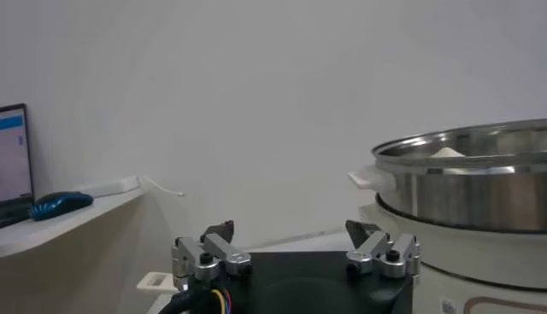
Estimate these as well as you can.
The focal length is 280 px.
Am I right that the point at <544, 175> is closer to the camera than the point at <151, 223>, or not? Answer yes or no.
Yes
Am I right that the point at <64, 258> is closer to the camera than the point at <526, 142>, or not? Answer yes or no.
No
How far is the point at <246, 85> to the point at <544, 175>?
563 millimetres
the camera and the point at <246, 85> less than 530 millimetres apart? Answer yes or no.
No
